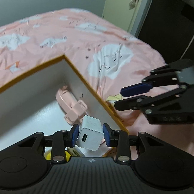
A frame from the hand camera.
- In this image, which is closer: the white USB charger cube at [90, 137] or the pink gadget at [71, 105]?
- the white USB charger cube
- Say which is more distant from the camera: the door at [114, 13] or the orange-rimmed white box at [81, 77].
- the door
- Between the spot at [76, 96] and the spot at [127, 55], what's closest to the camera?
- the spot at [76, 96]
- Let me know the depth of the spot at [59, 42]. Roughly is fine.
- 0.51 metres
